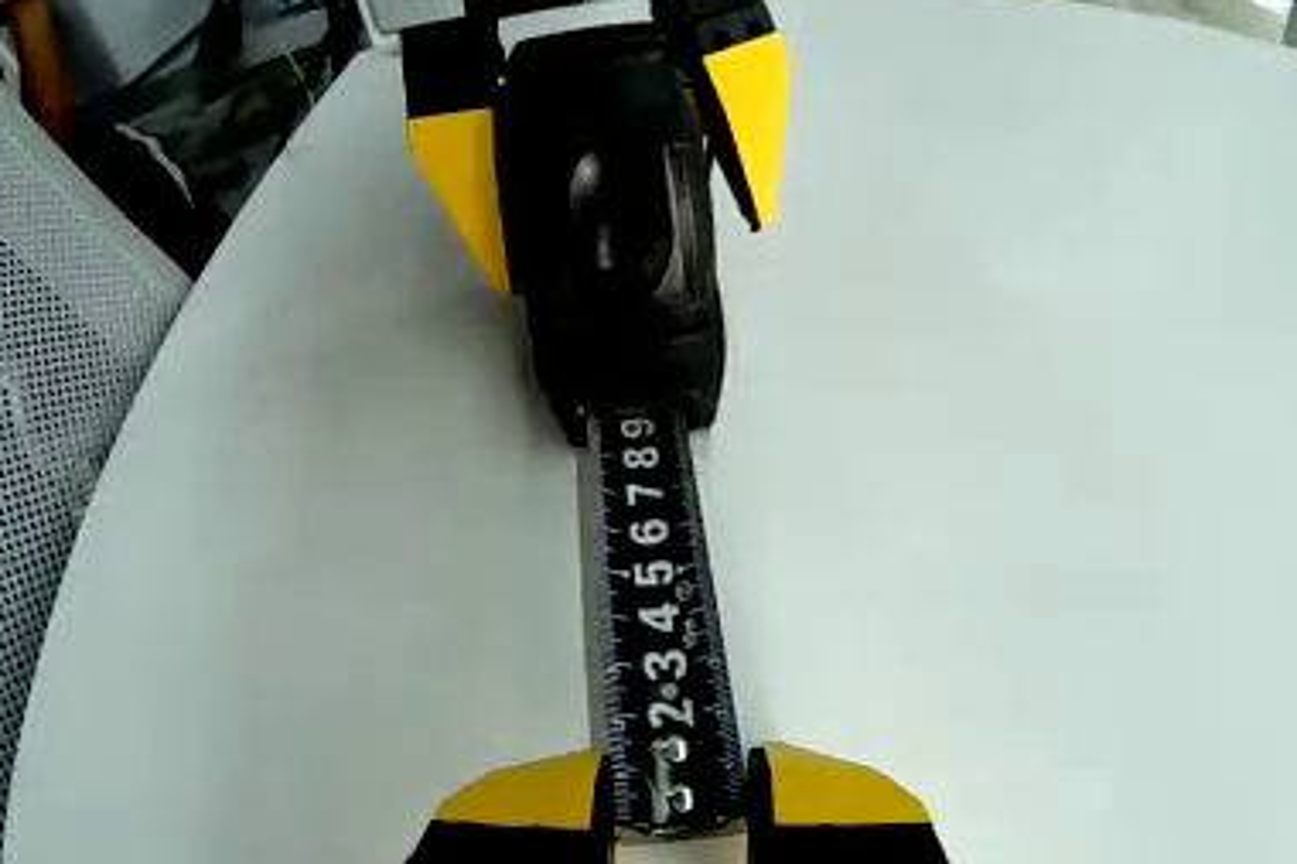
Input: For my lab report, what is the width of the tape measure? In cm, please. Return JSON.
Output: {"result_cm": 2.3}
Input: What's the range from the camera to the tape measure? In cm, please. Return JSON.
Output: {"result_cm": 11.6}
